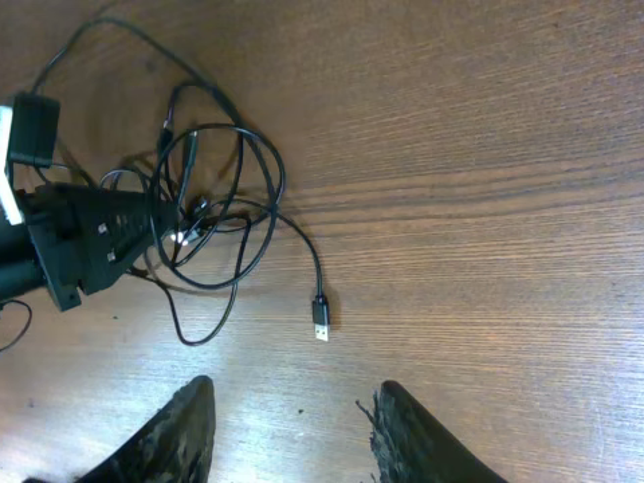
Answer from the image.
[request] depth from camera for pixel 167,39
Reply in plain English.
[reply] That's 33.5 cm.
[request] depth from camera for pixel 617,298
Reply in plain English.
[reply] That's 25.3 cm.
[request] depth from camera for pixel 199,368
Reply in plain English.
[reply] That's 41.1 cm.
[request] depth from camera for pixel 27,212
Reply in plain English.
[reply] That's 25.5 cm.
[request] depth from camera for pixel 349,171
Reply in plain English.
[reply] That's 30.0 cm.
